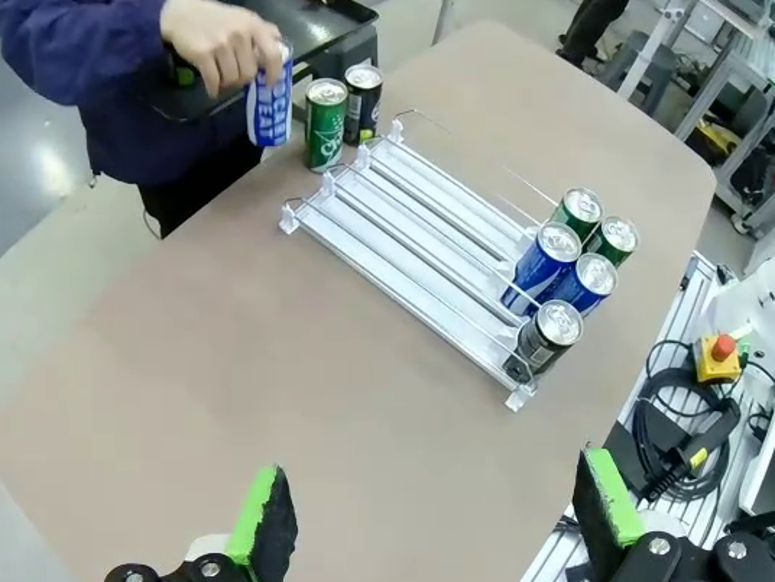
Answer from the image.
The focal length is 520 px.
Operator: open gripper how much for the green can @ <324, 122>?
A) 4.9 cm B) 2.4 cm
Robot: A)
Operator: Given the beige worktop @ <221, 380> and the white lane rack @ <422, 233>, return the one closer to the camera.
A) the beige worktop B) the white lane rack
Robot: A)
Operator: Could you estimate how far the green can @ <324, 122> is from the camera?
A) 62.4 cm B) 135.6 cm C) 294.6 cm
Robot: A)
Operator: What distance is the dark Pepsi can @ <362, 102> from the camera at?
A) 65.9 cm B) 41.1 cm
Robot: A)
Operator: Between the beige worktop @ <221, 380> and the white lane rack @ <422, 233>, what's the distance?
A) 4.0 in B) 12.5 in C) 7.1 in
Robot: B)
